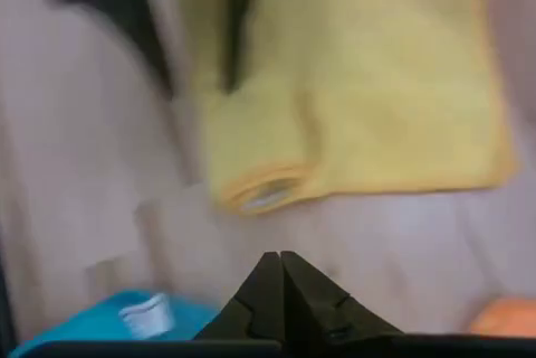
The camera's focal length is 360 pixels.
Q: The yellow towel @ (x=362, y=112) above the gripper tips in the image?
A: yes
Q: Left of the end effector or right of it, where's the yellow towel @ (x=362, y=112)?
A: right
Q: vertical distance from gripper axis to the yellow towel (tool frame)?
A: up: 31 mm
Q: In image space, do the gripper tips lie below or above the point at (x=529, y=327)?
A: above
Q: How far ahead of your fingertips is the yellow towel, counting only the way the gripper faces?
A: about 122 mm
